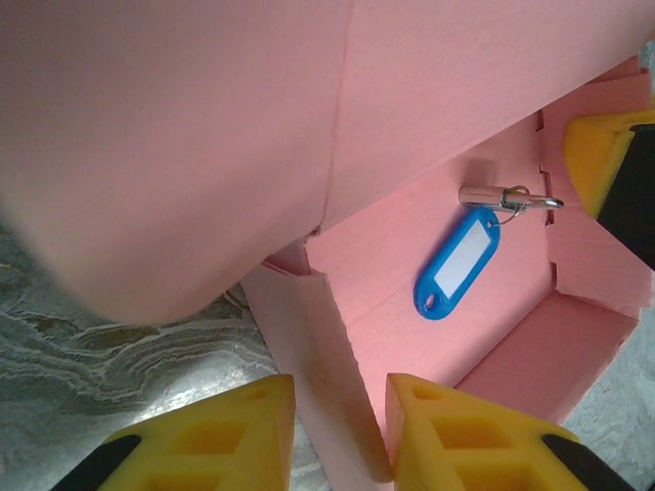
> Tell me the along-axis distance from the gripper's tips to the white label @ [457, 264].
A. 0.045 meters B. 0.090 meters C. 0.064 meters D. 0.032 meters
C
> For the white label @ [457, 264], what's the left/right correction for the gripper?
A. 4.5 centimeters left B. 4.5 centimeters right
B
